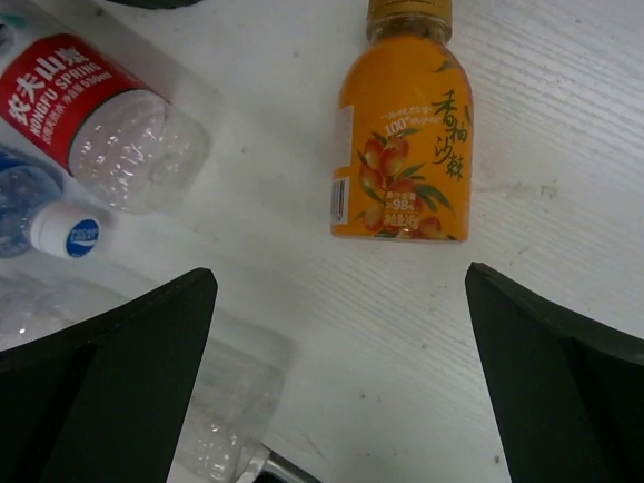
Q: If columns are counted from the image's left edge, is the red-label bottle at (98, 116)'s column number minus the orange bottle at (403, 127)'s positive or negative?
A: negative
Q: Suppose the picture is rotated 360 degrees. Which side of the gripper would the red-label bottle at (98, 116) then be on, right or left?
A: left
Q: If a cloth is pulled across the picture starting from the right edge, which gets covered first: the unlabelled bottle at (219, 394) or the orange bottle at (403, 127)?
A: the orange bottle
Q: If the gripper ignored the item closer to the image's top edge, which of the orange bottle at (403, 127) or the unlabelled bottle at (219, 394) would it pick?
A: the unlabelled bottle
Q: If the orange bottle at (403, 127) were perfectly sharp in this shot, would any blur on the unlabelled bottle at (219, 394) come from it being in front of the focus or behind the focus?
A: behind the focus
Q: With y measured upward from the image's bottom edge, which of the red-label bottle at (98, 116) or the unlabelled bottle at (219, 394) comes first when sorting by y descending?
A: the red-label bottle
